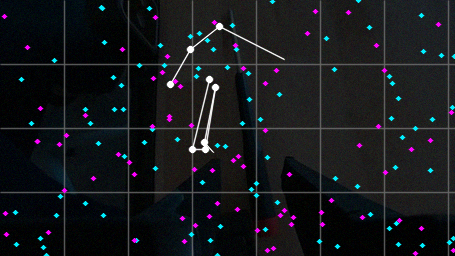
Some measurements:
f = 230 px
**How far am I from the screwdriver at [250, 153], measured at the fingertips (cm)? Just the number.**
4.1

